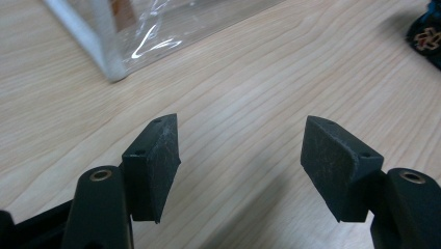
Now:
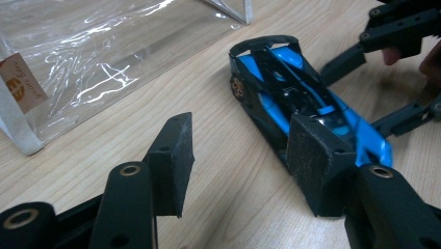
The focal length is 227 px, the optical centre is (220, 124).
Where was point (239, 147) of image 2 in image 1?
[423, 95]
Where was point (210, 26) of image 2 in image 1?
out of view
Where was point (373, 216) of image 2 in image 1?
on the gripper
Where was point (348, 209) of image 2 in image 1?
on the gripper
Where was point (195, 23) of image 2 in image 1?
out of view
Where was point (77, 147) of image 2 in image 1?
[259, 66]
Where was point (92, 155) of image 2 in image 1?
[274, 75]
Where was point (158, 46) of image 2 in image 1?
out of view
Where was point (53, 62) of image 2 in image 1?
out of view
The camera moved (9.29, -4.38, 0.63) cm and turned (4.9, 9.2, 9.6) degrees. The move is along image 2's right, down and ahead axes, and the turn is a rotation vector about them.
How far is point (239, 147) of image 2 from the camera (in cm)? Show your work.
Same point in image 1: (423, 95)
Lens distortion: small
Corrected for the turn = (423, 95) rotated by (-4.9, -9.2, -9.6) degrees = (359, 90)
Parallax in x = 359 - 239 = 120 px
Pixels from centre = 359 - 220 = 139 px
Depth = (focal length * move right - pixels from centre * move ahead) / parallax = (227 * 9.29 - 139 * 0.63) / 120 = (2108.83 - 87.57) / 120 = 2021.26 / 120 = 16.8 cm
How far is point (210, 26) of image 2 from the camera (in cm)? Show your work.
Same point in image 1: out of view, so can't triangulate
Depth by eye: about 25.8 cm
